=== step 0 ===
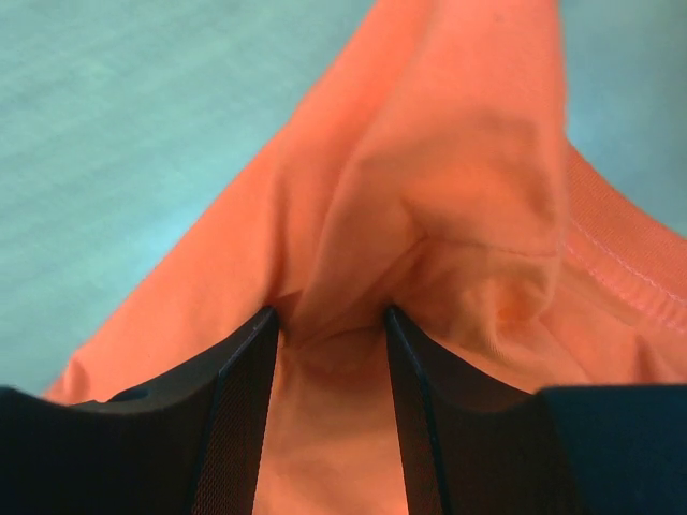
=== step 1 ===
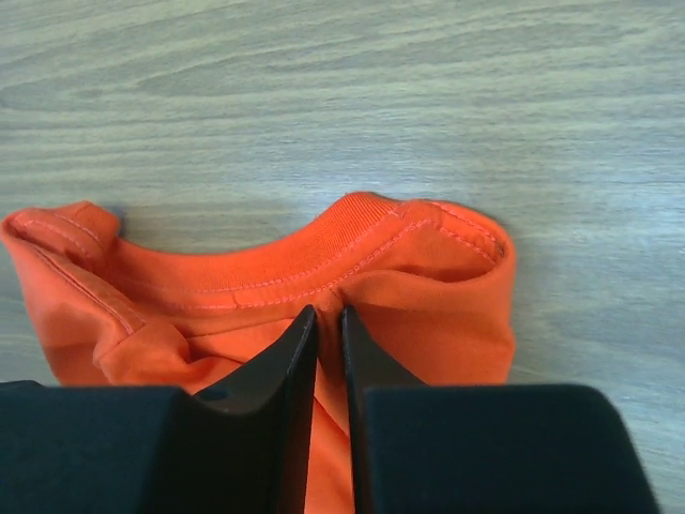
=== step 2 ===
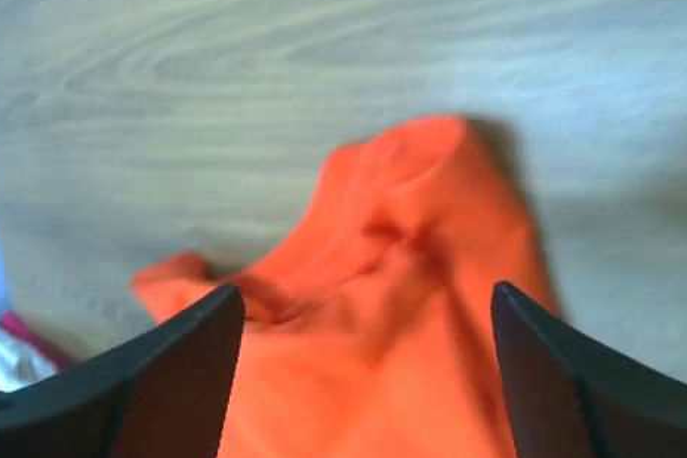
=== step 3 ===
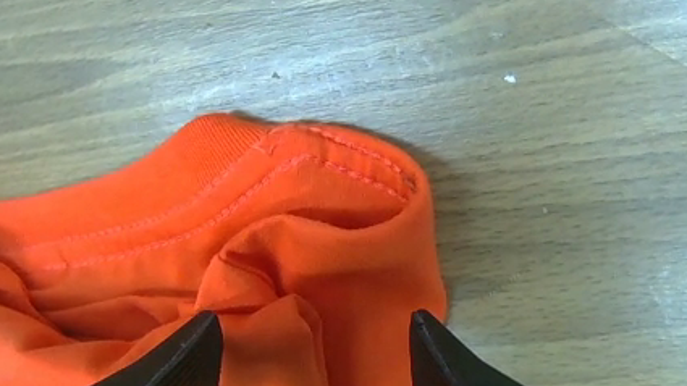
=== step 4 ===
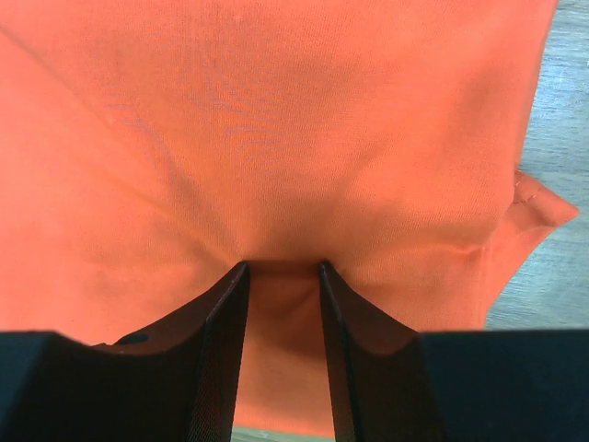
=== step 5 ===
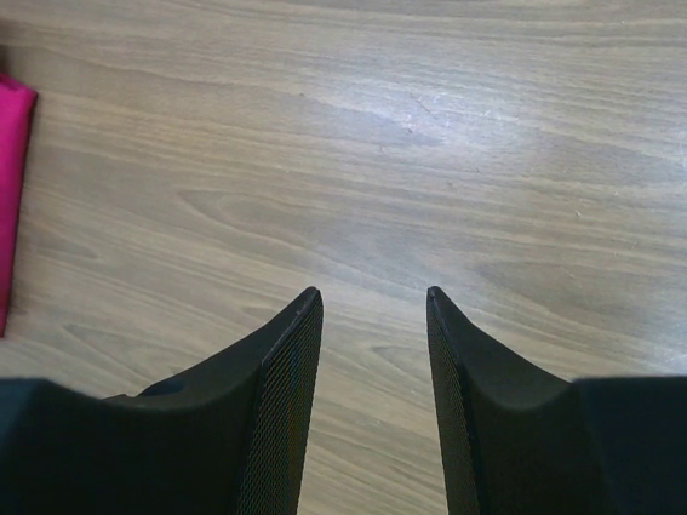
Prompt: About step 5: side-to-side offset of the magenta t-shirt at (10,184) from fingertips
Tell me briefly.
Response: Estimate: 12.3 inches to the left.

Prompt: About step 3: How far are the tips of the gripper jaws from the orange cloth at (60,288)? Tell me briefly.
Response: roughly 4.0 inches

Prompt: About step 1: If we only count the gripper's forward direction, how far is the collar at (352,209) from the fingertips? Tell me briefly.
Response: Roughly 1.6 inches ahead of the tips.

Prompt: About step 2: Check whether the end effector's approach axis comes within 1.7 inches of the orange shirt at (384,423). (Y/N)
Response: N

